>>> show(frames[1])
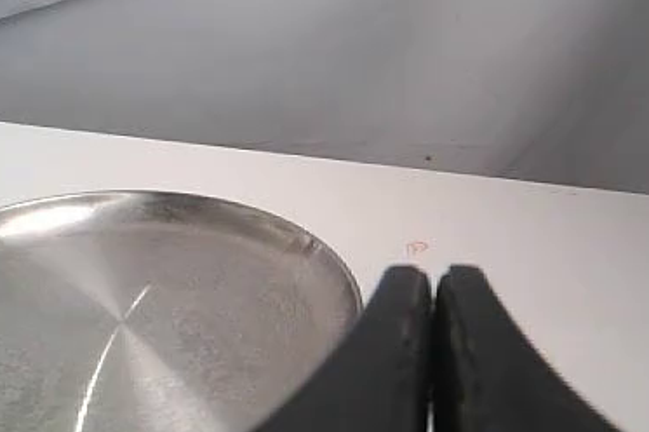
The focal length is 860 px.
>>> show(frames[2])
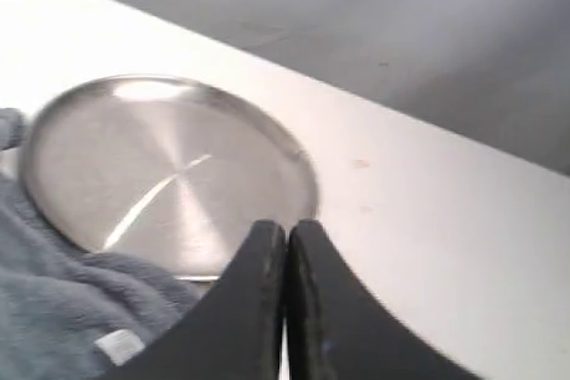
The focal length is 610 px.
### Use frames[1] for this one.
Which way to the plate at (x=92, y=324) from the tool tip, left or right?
left

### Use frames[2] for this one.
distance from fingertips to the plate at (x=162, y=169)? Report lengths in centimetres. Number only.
44.7

